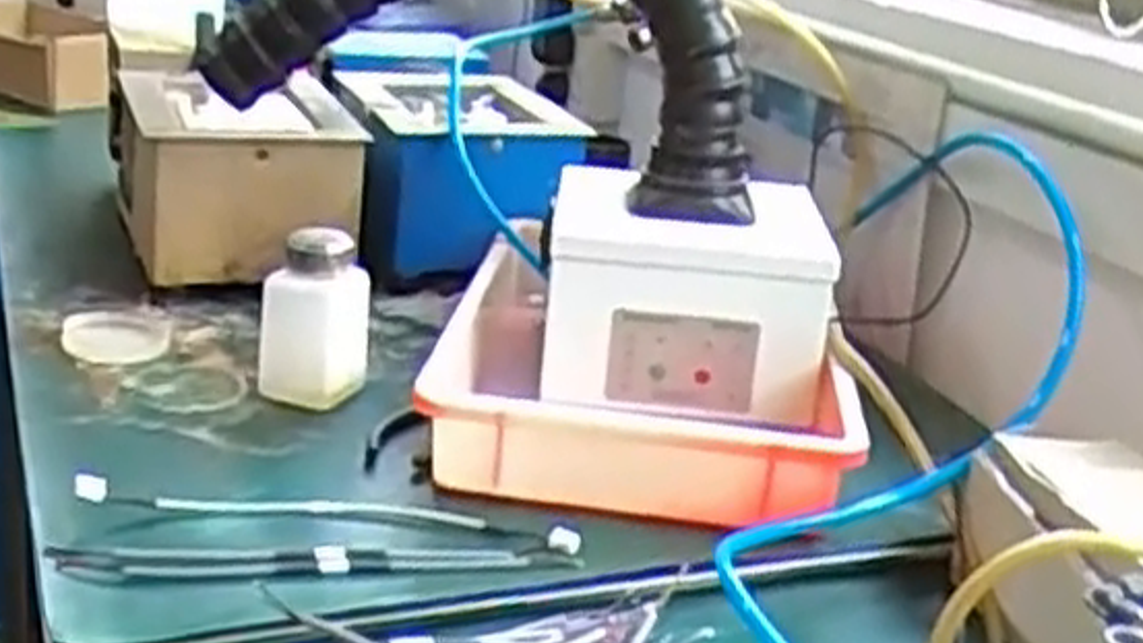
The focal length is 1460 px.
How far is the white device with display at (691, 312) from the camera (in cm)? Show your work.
Endpoints: (549, 278), (834, 310)
Real span ≈ 19.2 cm
Apparent span = √((834 − 549)² + (310 − 278)²) = 287 px
Distance from the camera = focal length × real span / apparent span = 1460 × 19.2 / 287 = 97.7 cm
